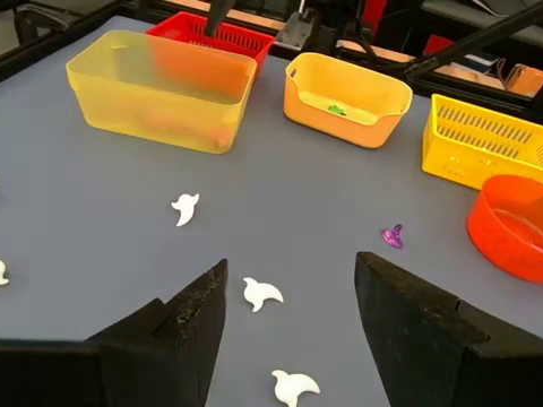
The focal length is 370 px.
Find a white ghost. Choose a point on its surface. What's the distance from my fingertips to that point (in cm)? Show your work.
Where the fingertips would meet: pixel (283, 271), depth ≈ 11.0 cm
White ghost: pixel (261, 295), depth ≈ 28.1 cm
Ahead = object depth - fingertip depth = 28.1 - 11.0 = 17.1 cm
Right of the fingertips ≈ -0.1 cm
Down from the fingertips ≈ 4.9 cm
Straight-line distance = sqrt(ahead^2 + right^2 + down^2) = sqrt(17.1^2 + (-0.1)^2 + 4.9^2) = 17.8 cm
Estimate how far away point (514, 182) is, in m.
0.387
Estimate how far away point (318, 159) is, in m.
0.427
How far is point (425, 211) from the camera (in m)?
0.392
